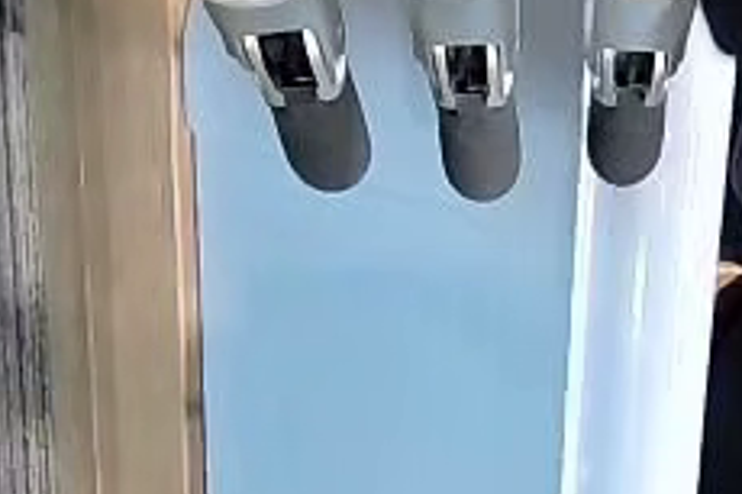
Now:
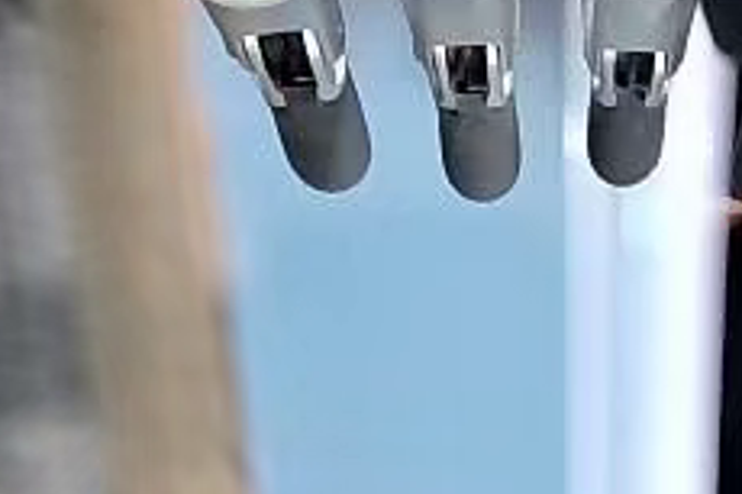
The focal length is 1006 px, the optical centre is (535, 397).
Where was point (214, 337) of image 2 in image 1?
[181, 372]
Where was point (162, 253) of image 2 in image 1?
[137, 280]
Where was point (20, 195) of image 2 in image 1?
out of view
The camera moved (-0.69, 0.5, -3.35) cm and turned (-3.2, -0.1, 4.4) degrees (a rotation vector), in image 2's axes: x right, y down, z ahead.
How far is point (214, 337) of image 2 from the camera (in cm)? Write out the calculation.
Same point in image 1: (181, 372)
Lens distortion: small
Without the rotation = (181, 372) rotated by (3.2, 0.1, -4.4) degrees = (179, 343)
Shift in x = 179 - 214 = -35 px
Pixels from centre = 179 - 535 = -356 px
Depth = (focal length * move right - pixels from centre * move ahead) / shift = (1006 * (-0.69) - (-356) * (-3.35)) / (-35) = (-694.14 - 1192.6) / (-35) = -1886.74 / (-35) = 53.9 cm
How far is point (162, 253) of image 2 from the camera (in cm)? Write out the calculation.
Same point in image 1: (137, 280)
Lens distortion: small
Without the rotation = (137, 280) rotated by (3.2, 0.1, -4.4) degrees = (126, 254)
Shift in x = 126 - 162 = -36 px
Pixels from centre = 126 - 535 = -409 px
Depth = (focal length * move right - pixels from centre * move ahead) / shift = (1006 * (-0.69) - (-409) * (-3.35)) / (-36) = (-694.14 - 1370.15) / (-36) = -2064.29 / (-36) = 57.3 cm
